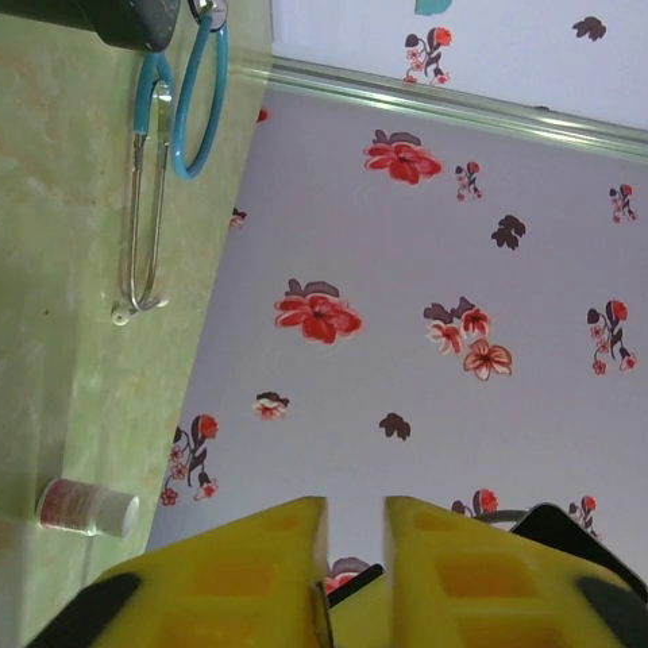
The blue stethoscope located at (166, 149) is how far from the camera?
0.391 m.

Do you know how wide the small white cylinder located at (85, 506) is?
0.028 m.

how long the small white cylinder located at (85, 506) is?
0.055 m.

